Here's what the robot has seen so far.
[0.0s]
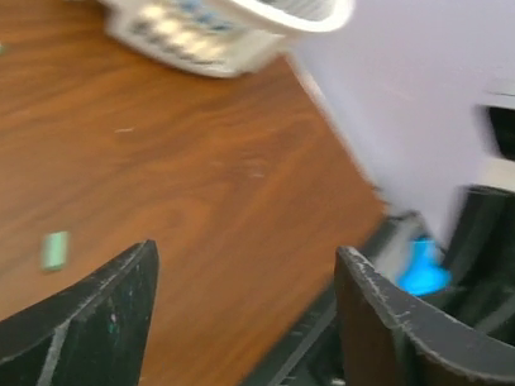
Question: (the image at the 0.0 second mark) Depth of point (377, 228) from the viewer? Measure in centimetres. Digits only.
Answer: 77.6

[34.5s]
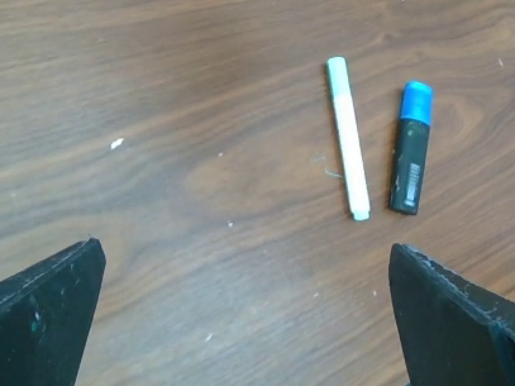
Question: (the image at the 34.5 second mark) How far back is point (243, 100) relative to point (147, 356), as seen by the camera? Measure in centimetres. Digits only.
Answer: 4.8

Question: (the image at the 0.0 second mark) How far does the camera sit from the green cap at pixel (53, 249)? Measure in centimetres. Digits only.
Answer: 43.0

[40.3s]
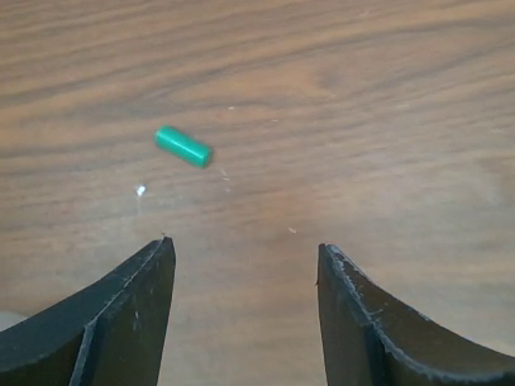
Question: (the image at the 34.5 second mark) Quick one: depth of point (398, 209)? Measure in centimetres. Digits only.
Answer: 37.1

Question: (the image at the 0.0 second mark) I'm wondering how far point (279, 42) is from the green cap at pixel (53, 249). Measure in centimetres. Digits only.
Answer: 34.4

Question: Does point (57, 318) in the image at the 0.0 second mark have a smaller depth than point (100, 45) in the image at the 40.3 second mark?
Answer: Yes.

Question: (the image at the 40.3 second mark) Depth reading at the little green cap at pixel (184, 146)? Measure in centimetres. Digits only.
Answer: 27.3

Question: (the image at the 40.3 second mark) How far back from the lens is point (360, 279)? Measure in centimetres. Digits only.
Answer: 11.2

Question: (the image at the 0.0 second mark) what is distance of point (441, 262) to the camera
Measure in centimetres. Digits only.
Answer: 25.8

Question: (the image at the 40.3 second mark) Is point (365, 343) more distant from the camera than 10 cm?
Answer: No.

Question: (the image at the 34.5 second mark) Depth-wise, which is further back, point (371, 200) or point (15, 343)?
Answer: point (371, 200)

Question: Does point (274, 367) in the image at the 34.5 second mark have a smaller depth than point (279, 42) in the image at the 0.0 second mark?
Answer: Yes.

